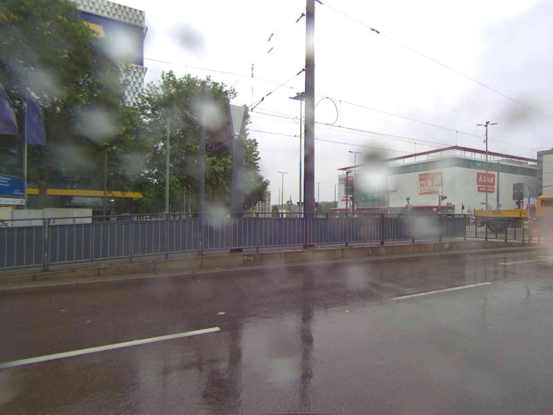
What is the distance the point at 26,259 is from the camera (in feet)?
21.5

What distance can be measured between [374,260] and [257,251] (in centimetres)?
346

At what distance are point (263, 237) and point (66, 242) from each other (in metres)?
4.13

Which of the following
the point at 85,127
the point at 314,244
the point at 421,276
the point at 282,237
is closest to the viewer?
the point at 282,237

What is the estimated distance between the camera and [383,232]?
417 inches

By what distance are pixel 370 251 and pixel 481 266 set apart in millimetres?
6084

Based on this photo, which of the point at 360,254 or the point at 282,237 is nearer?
the point at 282,237

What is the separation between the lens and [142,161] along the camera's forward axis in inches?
1312

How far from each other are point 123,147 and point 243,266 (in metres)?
28.5

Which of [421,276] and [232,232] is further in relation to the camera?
[421,276]

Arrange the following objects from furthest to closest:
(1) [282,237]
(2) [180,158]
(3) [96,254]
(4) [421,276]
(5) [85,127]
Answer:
(2) [180,158]
(5) [85,127]
(4) [421,276]
(1) [282,237]
(3) [96,254]

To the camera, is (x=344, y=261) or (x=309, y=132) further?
(x=309, y=132)

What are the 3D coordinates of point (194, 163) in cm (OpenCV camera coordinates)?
(-847, -444, 3634)

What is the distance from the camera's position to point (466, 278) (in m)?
12.5

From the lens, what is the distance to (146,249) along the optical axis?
7.40 metres

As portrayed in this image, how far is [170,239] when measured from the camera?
7.67 m

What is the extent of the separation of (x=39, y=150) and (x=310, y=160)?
3603cm

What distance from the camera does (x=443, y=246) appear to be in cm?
1165

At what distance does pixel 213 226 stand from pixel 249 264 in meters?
1.21

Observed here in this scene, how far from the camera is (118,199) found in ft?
175

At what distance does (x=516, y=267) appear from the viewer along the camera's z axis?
566 inches

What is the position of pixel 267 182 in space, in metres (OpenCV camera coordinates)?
(-1.50, -4.19, 60.12)

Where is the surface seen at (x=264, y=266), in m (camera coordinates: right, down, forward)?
(-0.28, 1.34, 8.09)
